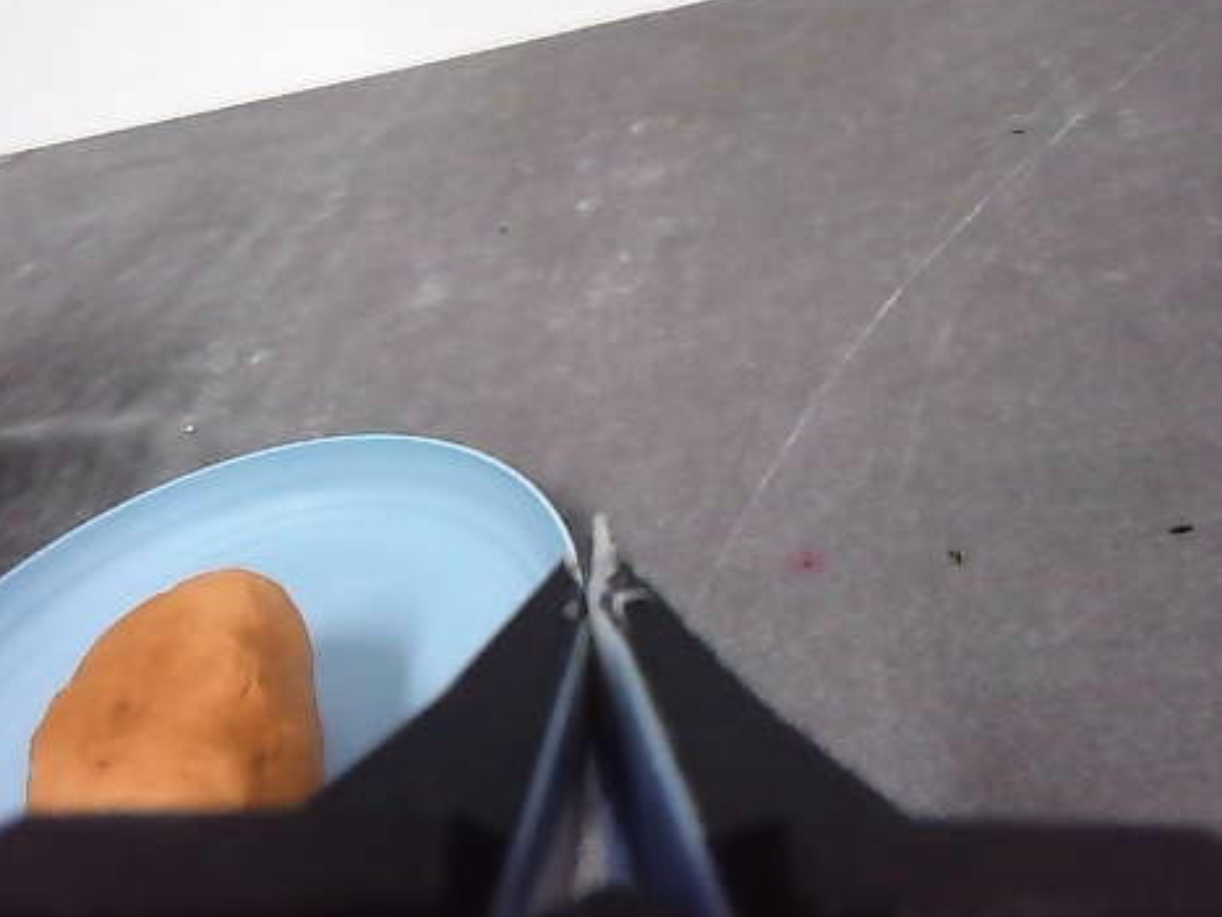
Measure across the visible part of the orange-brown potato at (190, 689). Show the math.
True size ≈ 5.0 cm
Opposite edges: (59, 692), (315, 688)
Size in pixels = √((315 - 59)² + (692 - 688)²) = 256 px
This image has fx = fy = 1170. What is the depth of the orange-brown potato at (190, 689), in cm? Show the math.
Depth = focal length × true size / size in pixels = 1170 × 5.0 / 256 = 22.9 cm
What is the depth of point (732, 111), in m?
0.540
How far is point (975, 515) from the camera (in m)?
0.281
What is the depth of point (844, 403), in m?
0.332
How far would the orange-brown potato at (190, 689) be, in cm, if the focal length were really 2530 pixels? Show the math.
Depth = focal length × true size / size in pixels = 2530 × 5.0 / 256 = 49.4 cm
